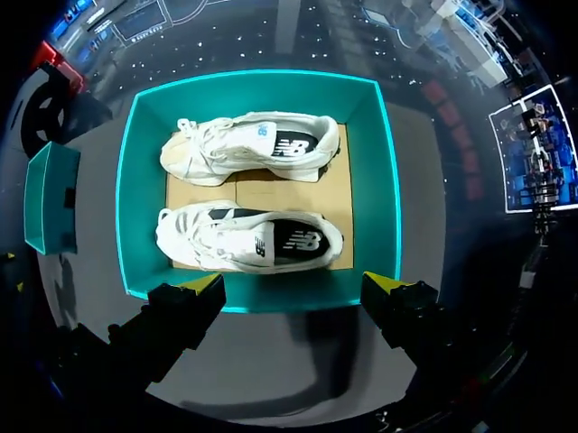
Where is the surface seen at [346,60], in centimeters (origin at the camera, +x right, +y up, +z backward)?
(13.5, 37.6, -37.0)

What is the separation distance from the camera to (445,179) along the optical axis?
0.38m

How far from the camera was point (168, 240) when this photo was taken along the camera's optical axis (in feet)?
0.81

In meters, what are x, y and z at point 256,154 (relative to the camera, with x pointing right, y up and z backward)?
(-0.044, 0.064, -0.220)

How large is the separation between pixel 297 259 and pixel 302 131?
0.644ft

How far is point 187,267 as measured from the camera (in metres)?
0.31

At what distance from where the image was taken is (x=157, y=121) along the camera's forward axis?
10.03 inches

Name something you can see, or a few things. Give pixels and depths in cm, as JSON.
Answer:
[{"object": "teal shoebox", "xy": [257, 86], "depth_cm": 22.6}]

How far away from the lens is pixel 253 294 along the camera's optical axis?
22.4cm

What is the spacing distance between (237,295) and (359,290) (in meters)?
0.16

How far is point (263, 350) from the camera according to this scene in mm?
317

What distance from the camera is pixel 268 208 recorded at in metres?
0.33

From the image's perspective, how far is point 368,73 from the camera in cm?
37.4

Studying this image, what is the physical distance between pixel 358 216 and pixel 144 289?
0.35 meters

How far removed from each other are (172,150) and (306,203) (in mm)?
245

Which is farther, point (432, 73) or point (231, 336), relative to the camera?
point (432, 73)

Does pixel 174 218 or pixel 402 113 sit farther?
pixel 402 113
